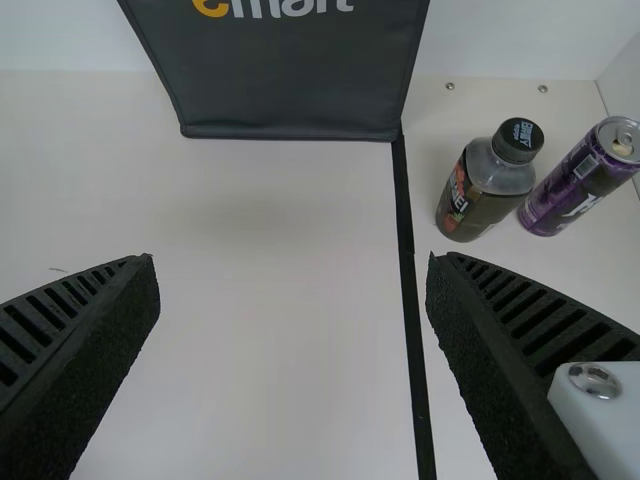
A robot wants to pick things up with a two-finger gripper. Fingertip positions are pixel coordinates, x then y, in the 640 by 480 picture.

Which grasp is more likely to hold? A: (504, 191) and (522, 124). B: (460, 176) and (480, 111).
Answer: A

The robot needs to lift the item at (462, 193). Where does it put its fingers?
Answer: [[486, 123], [537, 183]]

